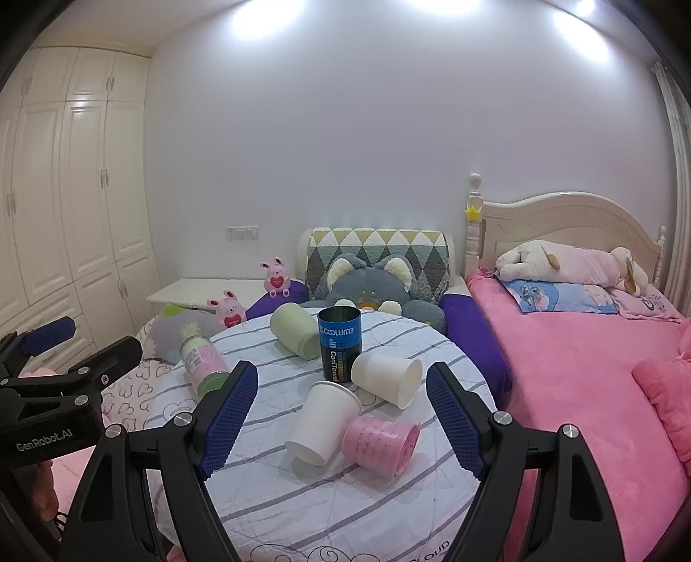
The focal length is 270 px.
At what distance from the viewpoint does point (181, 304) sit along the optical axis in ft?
4.480

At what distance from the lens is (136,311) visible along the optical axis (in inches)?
64.70

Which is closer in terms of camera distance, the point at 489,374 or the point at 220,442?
the point at 220,442

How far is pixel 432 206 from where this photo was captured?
122.0cm

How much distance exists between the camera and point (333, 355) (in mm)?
389

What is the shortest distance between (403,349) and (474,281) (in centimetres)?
89.2

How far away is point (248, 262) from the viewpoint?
1.601m

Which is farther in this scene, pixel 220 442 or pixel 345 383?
pixel 345 383

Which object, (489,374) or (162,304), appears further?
(162,304)

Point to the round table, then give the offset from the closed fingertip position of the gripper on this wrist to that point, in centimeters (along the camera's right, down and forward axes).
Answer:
(302, 497), offset (-4.1, 17.9, 9.5)

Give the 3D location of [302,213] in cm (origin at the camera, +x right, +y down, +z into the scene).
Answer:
(-20.9, -45.2, 139.4)

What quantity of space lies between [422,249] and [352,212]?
41.7cm

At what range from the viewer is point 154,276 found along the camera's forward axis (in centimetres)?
182.5

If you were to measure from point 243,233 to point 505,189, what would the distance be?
4.949 feet

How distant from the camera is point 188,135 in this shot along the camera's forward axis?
52.53 inches

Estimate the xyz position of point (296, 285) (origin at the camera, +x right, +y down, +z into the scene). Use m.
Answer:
(-0.204, -0.048, 1.216)

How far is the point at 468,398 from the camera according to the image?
8.5 centimetres

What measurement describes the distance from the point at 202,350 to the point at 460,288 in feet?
3.505

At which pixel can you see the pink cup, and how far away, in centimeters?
(380, 445), 23.8 centimeters
